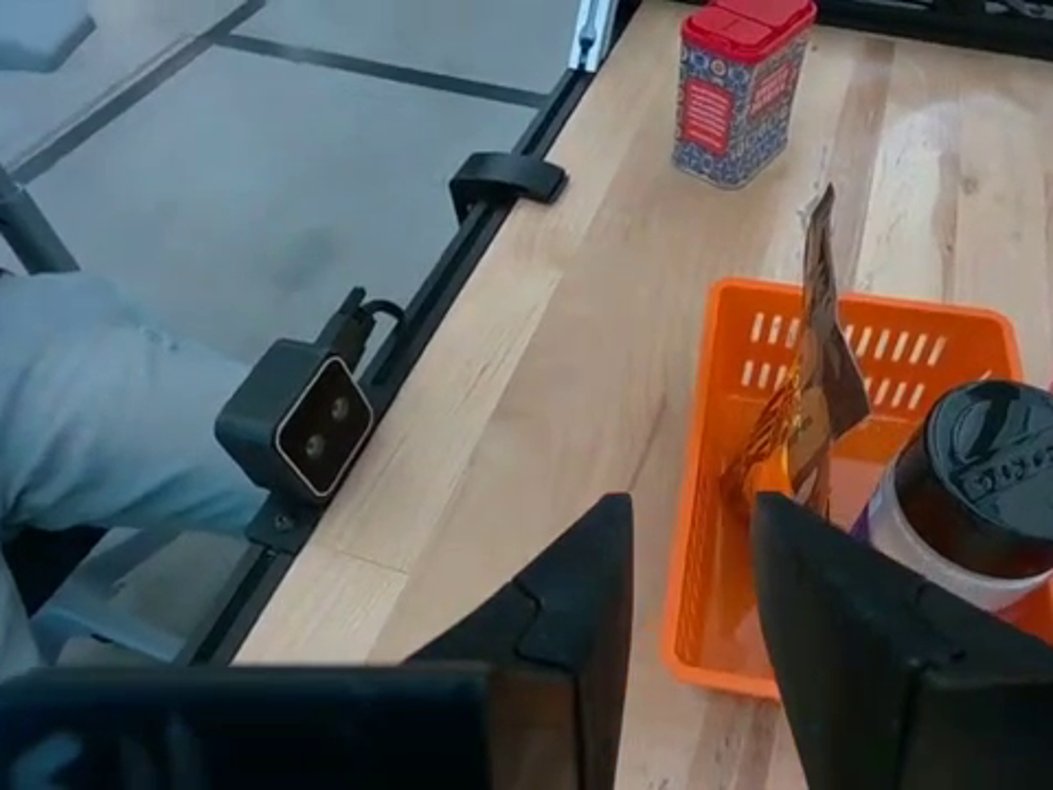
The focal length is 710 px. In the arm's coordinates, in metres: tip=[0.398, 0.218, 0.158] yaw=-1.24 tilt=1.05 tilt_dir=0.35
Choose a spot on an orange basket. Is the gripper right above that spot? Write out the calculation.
Orange basket: pixel (931, 347)
Where the gripper would land: (668, 758)
Offset right in the image ≈ 0.105 m
Offset up in the image ≈ 0.133 m
Image right, in the arm's axes = (cos(yaw), sin(yaw)) = (cos(-1.24), sin(-1.24)) = (0.325, -0.946)
Image up, in the arm's axes = (-sin(yaw), cos(yaw)) = (0.946, 0.325)
Move = offset right * image right + offset up * image up = 0.105 * (0.325, -0.946) + 0.133 * (0.946, 0.325) = (0.160, -0.056) m
Target = tip + move = (0.398, 0.218) + (0.160, -0.056) = (0.558, 0.162) m
Length of the move = sqrt(0.160^2 + (-0.056)^2) = 0.170 m
Lined up (within 0.02 m)? 0.170 >= 0.02, so no
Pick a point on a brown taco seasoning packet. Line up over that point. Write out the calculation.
Brown taco seasoning packet: pixel (819, 404)
Where the gripper would land: (668, 758)
Offset right in the image ≈ 0.038 m
Offset up in the image ≈ 0.059 m
Image right, in the arm's axes = (cos(yaw), sin(yaw)) = (cos(-1.24), sin(-1.24)) = (0.325, -0.946)
Image up, in the arm's axes = (-sin(yaw), cos(yaw)) = (0.946, 0.325)
Move = offset right * image right + offset up * image up = 0.038 * (0.325, -0.946) + 0.059 * (0.946, 0.325) = (0.068, -0.017) m
Target = tip + move = (0.398, 0.218) + (0.068, -0.017) = (0.466, 0.201) m
Length of the move = sqrt(0.068^2 + (-0.017)^2) = 0.070 m
Lined up to begin with (within 0.02 m)? 0.070 >= 0.02, so no
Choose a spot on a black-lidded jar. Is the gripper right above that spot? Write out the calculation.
Black-lidded jar: pixel (994, 497)
Where the gripper would land: (668, 758)
Offset right in the image ≈ 0.068 m
Offset up in the image ≈ 0.024 m
Image right, in the arm's axes = (cos(yaw), sin(yaw)) = (cos(-1.24), sin(-1.24)) = (0.325, -0.946)
Image up, in the arm's axes = (-sin(yaw), cos(yaw)) = (0.946, 0.325)
Move = offset right * image right + offset up * image up = 0.068 * (0.325, -0.946) + 0.024 * (0.946, 0.325) = (0.045, -0.057) m
Target = tip + move = (0.398, 0.218) + (0.045, -0.057) = (0.443, 0.161) m
Length of the move = sqrt(0.045^2 + (-0.057)^2) = 0.073 m
Lined up (within 0.02 m)? 0.073 >= 0.02, so no
